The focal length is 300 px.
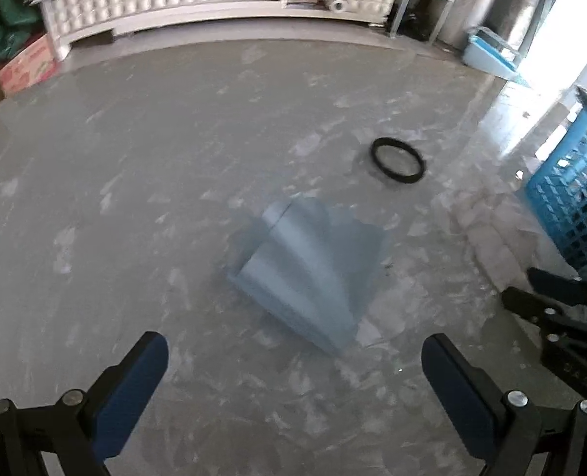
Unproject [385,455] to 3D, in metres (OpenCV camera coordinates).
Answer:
(0.049, 0.115, 0.123)

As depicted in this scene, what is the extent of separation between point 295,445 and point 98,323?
122 millimetres

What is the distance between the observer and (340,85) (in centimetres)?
25.9

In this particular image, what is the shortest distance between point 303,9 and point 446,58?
0.832 m

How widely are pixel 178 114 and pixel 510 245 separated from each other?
0.891ft

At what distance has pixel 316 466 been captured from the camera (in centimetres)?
11.8

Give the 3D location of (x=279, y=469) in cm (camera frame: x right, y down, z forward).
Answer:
(-0.7, 11.3, 11.5)

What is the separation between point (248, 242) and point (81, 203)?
0.391 feet

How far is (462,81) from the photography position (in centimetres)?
32.7

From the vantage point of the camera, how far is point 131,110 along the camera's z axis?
0.209 meters

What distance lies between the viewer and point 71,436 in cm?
4.4

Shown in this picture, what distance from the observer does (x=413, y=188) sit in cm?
21.0

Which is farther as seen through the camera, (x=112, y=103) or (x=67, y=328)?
(x=112, y=103)

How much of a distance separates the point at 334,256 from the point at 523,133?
1.166 ft

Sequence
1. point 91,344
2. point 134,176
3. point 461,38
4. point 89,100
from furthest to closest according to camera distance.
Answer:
1. point 461,38
2. point 89,100
3. point 134,176
4. point 91,344

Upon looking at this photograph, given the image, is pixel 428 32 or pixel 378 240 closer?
pixel 378 240

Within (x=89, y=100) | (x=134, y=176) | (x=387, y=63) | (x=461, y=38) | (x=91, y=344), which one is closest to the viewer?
(x=91, y=344)

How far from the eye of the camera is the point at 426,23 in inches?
49.95

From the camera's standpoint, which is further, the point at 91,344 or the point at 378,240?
the point at 378,240

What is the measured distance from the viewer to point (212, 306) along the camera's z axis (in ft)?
0.492

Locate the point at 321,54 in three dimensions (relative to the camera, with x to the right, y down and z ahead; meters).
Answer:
(0.031, -0.201, 0.285)

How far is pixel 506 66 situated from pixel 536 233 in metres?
1.752

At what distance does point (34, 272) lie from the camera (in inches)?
5.39
